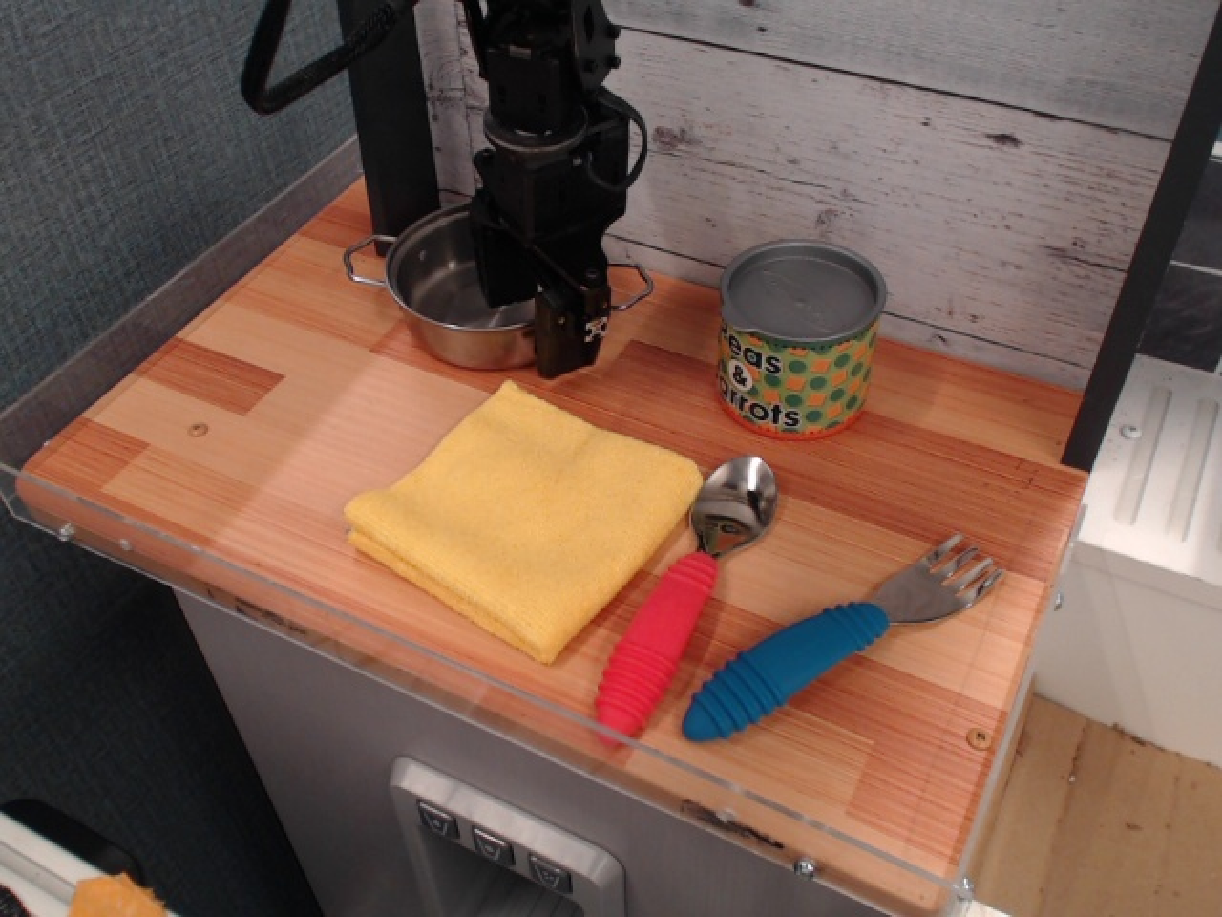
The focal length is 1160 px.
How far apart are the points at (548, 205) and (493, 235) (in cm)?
5.4
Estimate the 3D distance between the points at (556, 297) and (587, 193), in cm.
4.3
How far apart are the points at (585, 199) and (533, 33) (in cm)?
7.1
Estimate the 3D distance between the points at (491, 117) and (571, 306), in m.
0.079
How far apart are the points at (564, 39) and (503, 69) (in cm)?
2.5
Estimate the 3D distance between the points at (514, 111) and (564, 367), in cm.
11.6
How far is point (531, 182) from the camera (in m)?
0.446
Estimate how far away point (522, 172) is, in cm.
44.6
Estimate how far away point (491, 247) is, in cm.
51.1
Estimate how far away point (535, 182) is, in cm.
44.7
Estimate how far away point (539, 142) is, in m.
0.432
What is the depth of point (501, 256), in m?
0.518
